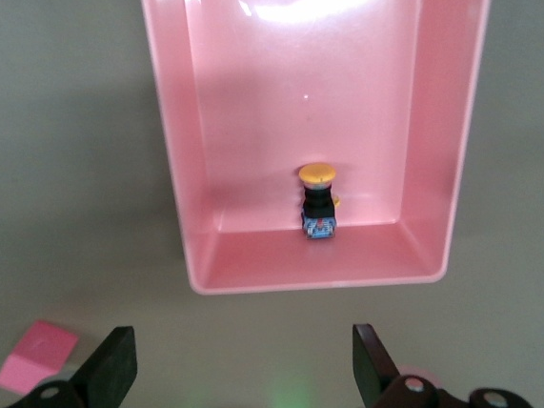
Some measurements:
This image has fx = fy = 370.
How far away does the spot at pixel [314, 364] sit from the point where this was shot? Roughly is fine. Around 55 cm
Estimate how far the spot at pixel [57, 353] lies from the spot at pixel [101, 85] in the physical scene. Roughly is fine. Around 36 cm
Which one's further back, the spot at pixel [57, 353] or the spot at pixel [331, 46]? The spot at pixel [57, 353]
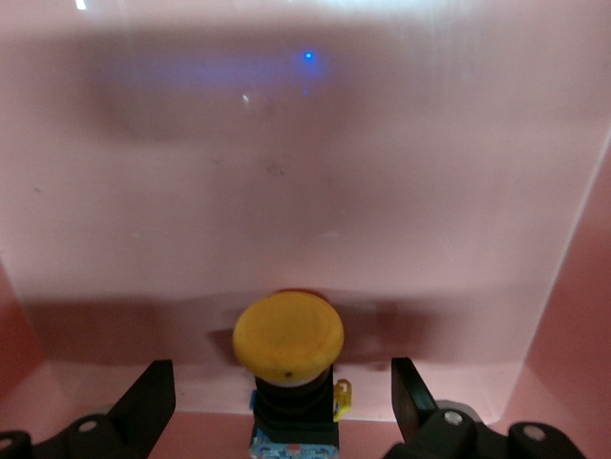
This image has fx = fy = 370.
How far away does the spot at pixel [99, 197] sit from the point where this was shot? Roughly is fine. Around 14 cm
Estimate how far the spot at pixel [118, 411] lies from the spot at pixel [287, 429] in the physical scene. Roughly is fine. Around 7 cm
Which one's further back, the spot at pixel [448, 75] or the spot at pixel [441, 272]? The spot at pixel [441, 272]
